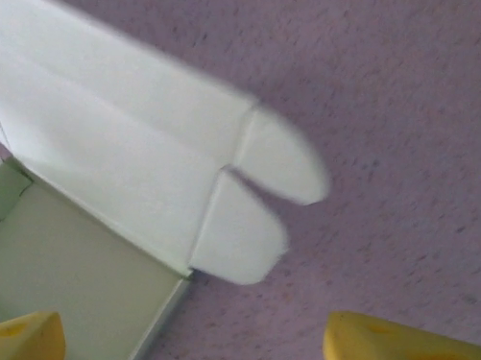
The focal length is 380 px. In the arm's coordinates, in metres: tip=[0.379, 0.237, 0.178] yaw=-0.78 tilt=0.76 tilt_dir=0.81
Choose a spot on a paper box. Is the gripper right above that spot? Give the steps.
Paper box: at (114, 200)
Where the gripper would land: (198, 316)
Error right in the image ≈ -0.046 m
Error up in the image ≈ 0.064 m
Image right, in the arm's axes = (cos(yaw), sin(yaw)) = (cos(-0.78), sin(-0.78)) = (0.711, -0.703)
Image up, in the arm's axes = (-sin(yaw), cos(yaw)) = (0.703, 0.711)
Move = error right × image right + error up × image up = -0.046 × (0.711, -0.703) + 0.064 × (0.703, 0.711) = (0.012, 0.078) m
New position = tip + move = (0.379, 0.237) + (0.012, 0.078) = (0.391, 0.315) m
Length of the move = √(0.012² + 0.078²) = 0.079 m
Lined up (within 0.02 m)? 0.079 ≥ 0.02, so no
